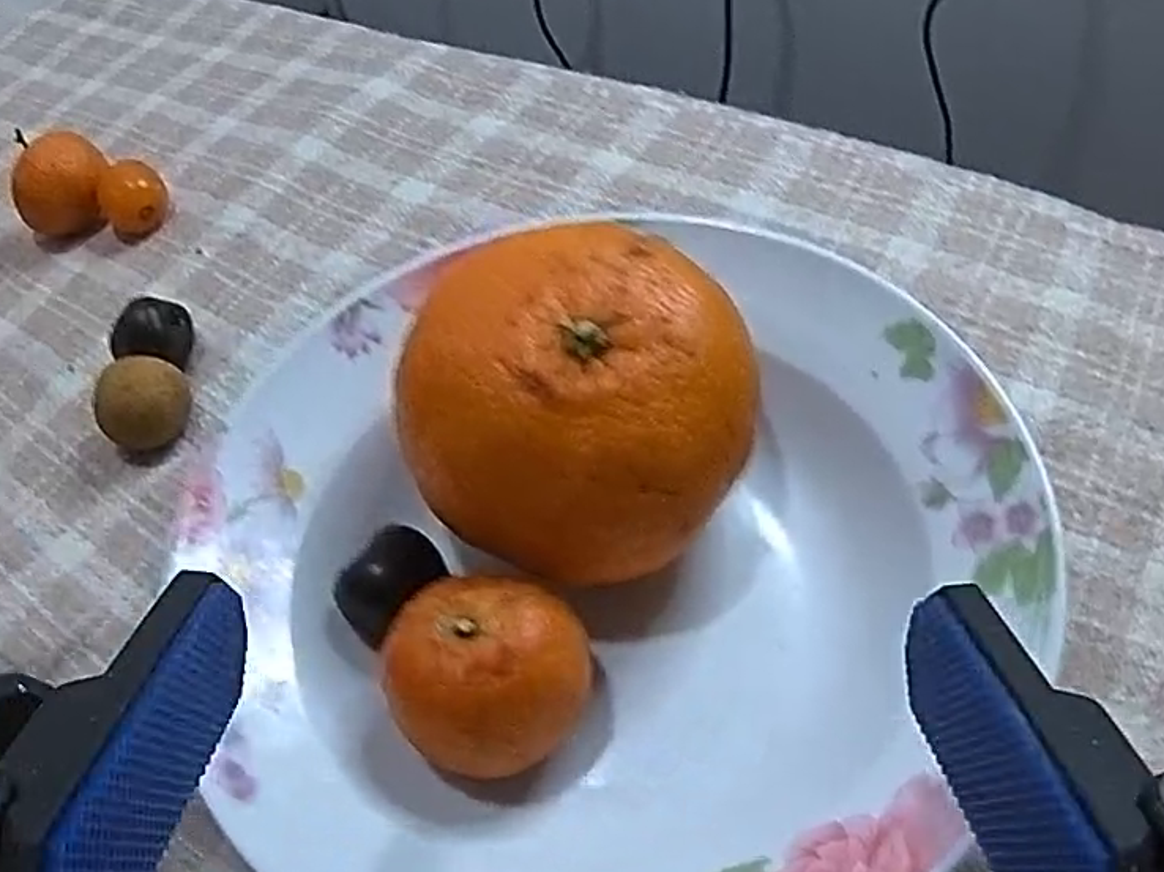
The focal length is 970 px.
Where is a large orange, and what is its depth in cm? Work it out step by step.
Position in the image: (581, 379)
Edges: (415, 316), (737, 477)
Span in pixels = sqrt((737 - 415)^2 + (477 - 316)^2) = 360 px
Actual span ≈ 6.9 cm
Distance = focal length * actual span / span in pixels = 970 * 6.9 / 360 = 18.6 cm
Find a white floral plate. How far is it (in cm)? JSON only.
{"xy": [748, 812], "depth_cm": 15.9}
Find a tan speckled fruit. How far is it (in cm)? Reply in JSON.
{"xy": [144, 399], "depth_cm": 23.6}
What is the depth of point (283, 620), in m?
0.188
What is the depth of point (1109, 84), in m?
0.403
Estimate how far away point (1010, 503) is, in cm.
17.5
